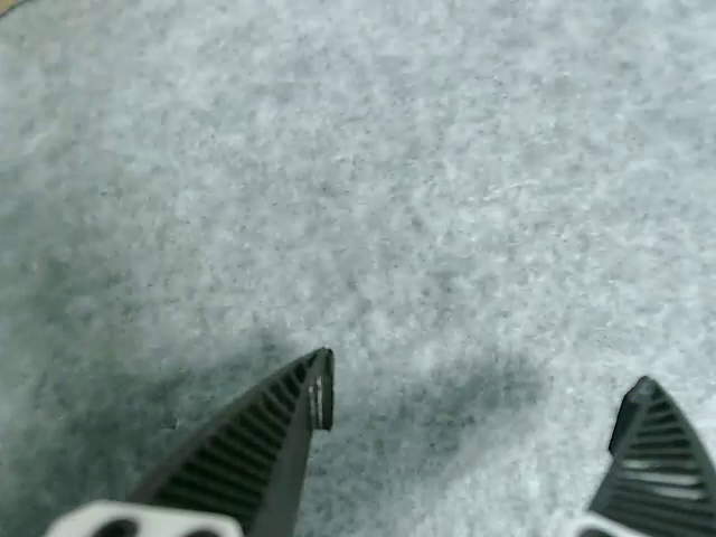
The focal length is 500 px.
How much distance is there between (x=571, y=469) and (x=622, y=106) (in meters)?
0.110

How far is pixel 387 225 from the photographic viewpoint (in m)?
0.154

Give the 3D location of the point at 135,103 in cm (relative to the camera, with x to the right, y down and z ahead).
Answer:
(-7.8, -5.5, 16.9)

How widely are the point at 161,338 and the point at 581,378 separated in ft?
0.398

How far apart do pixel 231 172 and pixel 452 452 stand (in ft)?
0.352

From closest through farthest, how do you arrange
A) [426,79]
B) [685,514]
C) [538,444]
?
[685,514] → [538,444] → [426,79]

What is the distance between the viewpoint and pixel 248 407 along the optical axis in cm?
9.9

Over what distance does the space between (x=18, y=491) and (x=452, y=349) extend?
0.128 meters

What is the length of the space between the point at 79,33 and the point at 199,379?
13.2 cm

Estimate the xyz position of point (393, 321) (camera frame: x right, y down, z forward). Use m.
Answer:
(0.006, 0.015, 0.147)

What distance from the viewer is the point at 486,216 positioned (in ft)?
0.502

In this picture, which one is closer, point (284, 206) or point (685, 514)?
point (685, 514)

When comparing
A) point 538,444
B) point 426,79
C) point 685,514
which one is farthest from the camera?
point 426,79

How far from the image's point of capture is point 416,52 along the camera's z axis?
0.552 feet

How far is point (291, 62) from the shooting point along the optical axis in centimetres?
16.9

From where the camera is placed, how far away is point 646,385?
0.343 feet

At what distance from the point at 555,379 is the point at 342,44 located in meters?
0.126

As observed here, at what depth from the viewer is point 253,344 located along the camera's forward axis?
148mm

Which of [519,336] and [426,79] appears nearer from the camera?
[519,336]

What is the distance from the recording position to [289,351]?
147 millimetres

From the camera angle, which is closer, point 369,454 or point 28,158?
point 369,454

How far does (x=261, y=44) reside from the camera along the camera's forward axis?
172 millimetres

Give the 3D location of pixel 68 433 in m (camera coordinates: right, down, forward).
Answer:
(-0.086, 0.047, 0.144)
